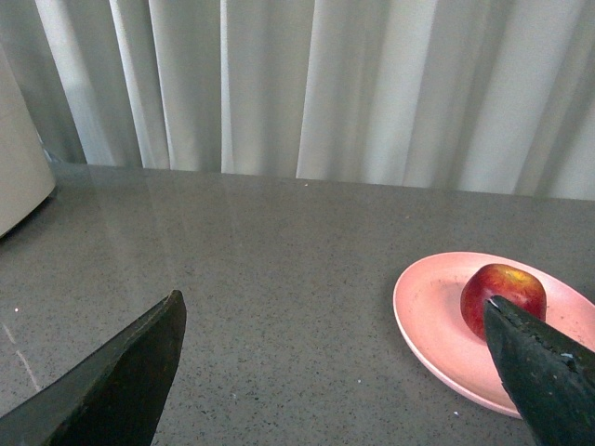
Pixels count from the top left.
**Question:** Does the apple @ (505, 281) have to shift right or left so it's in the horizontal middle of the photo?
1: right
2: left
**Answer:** 2

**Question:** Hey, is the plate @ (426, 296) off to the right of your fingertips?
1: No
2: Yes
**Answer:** 2

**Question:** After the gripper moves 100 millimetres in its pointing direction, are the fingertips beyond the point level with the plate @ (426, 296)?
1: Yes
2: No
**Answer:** 2

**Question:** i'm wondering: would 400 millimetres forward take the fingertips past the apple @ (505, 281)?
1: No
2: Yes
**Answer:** 2

